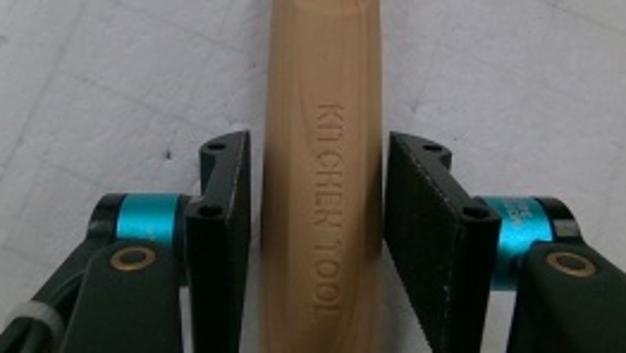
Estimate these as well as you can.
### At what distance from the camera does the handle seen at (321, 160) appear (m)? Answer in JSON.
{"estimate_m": 0.098}

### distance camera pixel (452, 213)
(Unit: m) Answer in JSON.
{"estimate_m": 0.072}

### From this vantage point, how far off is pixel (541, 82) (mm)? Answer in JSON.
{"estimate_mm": 125}

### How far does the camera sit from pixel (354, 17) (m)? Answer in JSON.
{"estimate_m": 0.100}

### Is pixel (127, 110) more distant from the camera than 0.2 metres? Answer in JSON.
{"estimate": false}

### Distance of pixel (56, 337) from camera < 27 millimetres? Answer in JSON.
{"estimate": false}

